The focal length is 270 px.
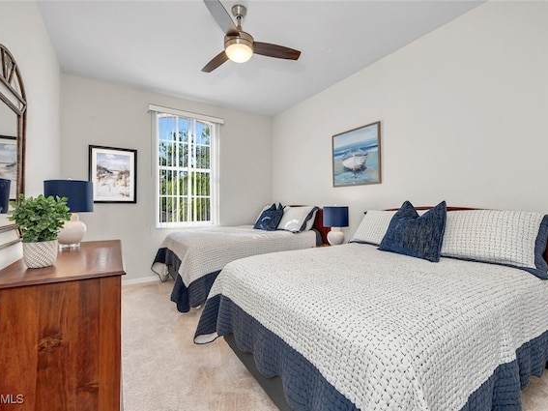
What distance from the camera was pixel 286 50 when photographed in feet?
7.65

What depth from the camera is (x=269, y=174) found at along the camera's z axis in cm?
499

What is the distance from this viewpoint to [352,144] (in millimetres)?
3396

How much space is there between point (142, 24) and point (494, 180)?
3292mm

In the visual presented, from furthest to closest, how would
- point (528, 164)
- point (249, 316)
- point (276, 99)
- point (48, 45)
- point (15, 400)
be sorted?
point (276, 99) > point (48, 45) > point (528, 164) > point (249, 316) > point (15, 400)

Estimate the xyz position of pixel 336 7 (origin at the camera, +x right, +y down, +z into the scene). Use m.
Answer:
(0.51, -1.63, 2.22)

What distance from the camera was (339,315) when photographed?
1.03m

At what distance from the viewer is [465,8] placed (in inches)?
90.2

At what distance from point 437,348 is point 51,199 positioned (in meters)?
1.71

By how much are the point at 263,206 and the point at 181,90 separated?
230 centimetres

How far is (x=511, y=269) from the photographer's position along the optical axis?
167 centimetres

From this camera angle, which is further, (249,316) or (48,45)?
(48,45)

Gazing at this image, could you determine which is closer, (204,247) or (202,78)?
(204,247)

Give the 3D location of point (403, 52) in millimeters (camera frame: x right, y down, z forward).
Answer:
(1348, -1594, 2846)

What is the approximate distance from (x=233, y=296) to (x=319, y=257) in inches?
27.1

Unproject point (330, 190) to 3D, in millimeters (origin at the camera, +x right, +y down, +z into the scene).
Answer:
(774, -202, 3762)

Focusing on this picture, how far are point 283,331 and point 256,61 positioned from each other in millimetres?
2874

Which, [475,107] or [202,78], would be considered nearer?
[475,107]

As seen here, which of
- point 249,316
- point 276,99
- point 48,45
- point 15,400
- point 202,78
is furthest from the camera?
point 276,99

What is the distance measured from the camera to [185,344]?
2148 mm

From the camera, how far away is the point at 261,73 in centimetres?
331

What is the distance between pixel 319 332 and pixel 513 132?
2.22 meters

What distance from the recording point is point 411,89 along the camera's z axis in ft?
9.16
